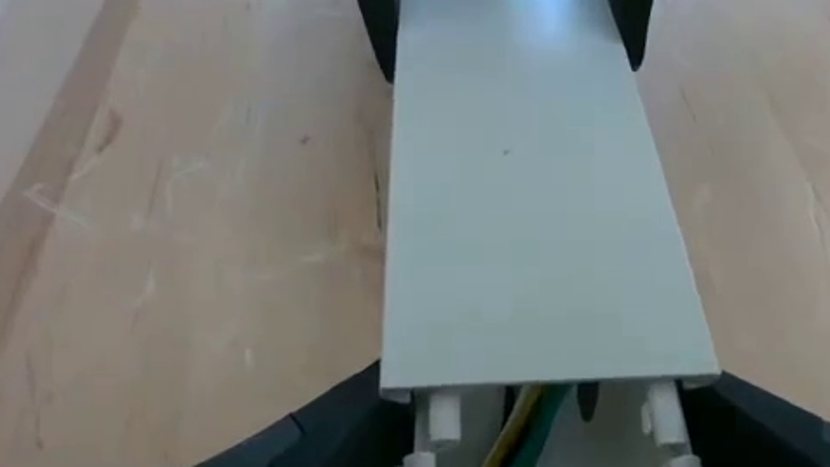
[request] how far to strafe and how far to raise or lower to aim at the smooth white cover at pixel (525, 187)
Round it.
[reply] left by 0 cm and up by 4 cm
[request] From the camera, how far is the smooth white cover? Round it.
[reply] 10 cm
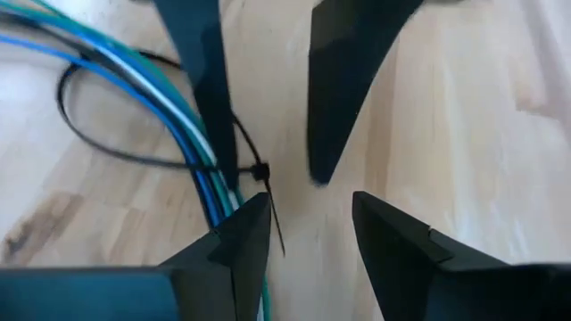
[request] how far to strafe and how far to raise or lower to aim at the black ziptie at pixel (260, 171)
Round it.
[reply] left by 2 cm and up by 1 cm
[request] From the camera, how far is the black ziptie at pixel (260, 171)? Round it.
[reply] 13 cm
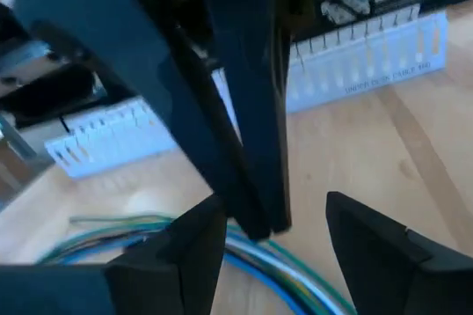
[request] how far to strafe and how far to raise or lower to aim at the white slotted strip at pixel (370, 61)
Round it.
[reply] right by 9 cm and up by 5 cm
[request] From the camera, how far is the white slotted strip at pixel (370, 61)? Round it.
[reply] 25 cm
